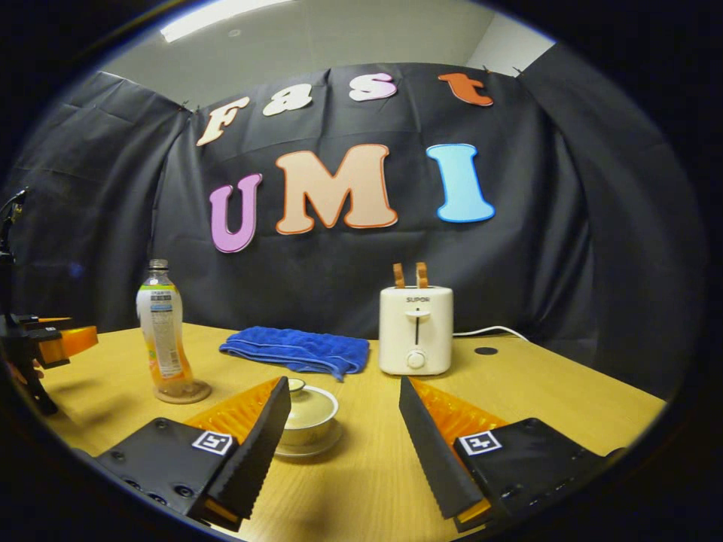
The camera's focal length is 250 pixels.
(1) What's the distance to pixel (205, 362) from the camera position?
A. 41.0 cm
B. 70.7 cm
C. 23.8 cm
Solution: A
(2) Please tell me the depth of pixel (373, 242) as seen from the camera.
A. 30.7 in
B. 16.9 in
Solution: A
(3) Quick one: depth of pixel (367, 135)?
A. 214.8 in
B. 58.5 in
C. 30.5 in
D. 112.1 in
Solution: C
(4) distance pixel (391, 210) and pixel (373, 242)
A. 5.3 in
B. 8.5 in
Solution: A
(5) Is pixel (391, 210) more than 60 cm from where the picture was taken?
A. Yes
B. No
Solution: A
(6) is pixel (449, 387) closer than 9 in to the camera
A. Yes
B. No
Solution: B
